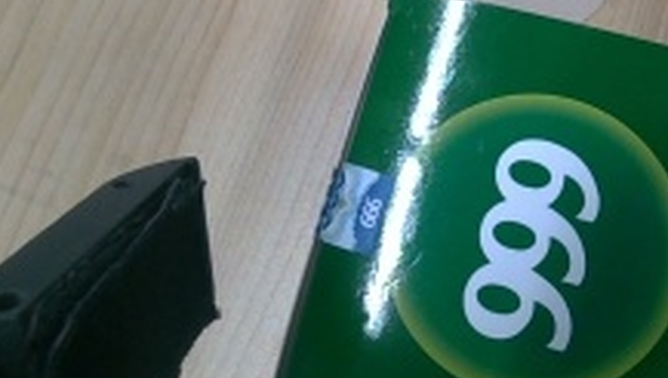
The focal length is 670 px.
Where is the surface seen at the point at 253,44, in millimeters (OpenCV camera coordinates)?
(-24, -46, 214)

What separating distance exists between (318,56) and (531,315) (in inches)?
4.77

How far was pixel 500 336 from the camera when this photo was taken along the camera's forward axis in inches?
4.47

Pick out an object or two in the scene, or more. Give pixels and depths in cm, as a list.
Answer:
- green box [524,265]: 11.4 cm

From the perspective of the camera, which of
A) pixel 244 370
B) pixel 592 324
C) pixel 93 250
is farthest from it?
pixel 244 370

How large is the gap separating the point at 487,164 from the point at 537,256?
19mm

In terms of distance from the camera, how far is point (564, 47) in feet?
0.39

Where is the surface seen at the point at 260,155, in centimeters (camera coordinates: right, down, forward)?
(-2.1, -1.1, 20.7)

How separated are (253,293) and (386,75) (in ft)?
0.32

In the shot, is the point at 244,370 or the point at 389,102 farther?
the point at 244,370

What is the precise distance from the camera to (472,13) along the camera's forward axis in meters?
0.12

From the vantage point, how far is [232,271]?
20.4 cm

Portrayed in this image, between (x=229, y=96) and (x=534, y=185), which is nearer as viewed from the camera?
(x=534, y=185)

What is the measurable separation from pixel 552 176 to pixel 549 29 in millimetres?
29

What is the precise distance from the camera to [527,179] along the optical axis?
0.383 ft

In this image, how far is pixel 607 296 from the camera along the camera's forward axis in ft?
0.36

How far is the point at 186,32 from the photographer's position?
219 millimetres

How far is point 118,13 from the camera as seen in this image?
224 millimetres
